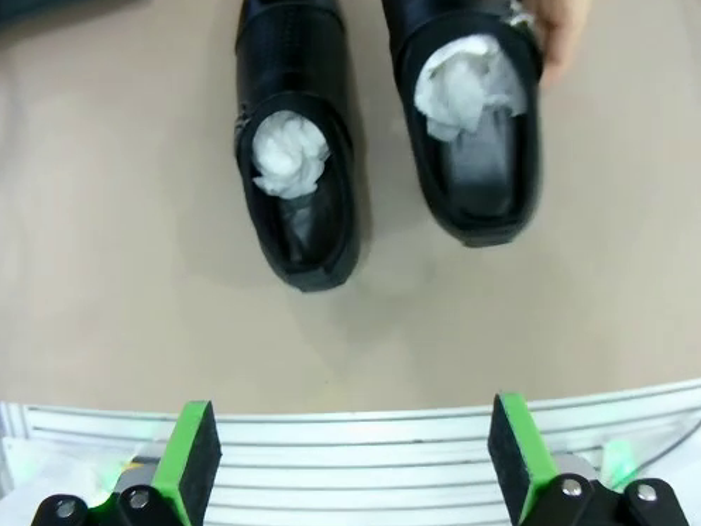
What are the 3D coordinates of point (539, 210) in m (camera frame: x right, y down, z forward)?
(0.151, -0.042, 0.390)

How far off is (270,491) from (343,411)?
0.792 feet

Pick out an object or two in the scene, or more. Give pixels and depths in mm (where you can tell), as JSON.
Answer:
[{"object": "loose shoe", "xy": [294, 196], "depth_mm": 326}, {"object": "steadied shoe", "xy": [460, 126]}]

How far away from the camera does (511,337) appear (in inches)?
15.91

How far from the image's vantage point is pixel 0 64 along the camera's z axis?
416 millimetres

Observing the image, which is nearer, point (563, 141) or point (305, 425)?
point (563, 141)

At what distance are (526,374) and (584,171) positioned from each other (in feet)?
0.573

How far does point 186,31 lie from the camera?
39.8 centimetres

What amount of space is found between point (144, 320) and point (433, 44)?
0.340 meters

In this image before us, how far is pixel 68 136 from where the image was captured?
41.8 cm

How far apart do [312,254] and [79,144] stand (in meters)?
0.265

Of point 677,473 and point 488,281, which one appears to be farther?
point 677,473

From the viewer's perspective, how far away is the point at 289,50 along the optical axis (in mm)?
333

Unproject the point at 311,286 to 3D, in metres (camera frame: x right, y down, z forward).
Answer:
(-0.026, 0.016, 0.336)

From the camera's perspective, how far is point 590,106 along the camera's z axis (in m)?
0.376

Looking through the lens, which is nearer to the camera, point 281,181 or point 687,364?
point 281,181

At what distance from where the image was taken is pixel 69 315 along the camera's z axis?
0.438 meters

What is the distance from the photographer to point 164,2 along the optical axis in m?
0.396
